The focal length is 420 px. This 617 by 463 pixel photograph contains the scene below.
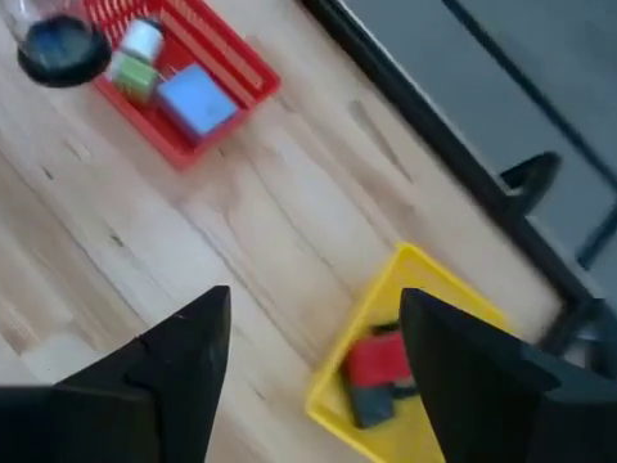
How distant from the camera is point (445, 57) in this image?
5.648 feet

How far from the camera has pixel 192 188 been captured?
1.152 ft

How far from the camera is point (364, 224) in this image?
0.398m

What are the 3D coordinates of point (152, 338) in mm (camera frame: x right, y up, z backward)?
(-28, -19, -73)

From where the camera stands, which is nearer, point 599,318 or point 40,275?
point 40,275

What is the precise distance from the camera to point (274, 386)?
1.084ft

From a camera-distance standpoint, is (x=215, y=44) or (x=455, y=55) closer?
(x=215, y=44)

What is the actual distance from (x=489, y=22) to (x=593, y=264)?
3.602 feet

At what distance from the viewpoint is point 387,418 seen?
33.7 cm

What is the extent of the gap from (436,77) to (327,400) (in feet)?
5.257

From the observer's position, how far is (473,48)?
178.9 cm

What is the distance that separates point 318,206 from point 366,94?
14.1 cm

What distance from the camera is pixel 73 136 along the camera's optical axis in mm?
329

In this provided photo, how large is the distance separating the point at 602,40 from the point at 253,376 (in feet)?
8.181

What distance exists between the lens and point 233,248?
34.9 cm

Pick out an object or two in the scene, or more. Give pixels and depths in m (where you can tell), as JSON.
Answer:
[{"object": "yellow basket", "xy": [360, 323]}, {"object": "blue block", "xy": [197, 98], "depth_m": 0.343}, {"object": "red basket", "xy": [252, 62], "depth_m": 0.345}]

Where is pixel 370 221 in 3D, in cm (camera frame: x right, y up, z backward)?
(5.8, 0.9, -40.1)

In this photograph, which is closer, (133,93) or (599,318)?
(133,93)
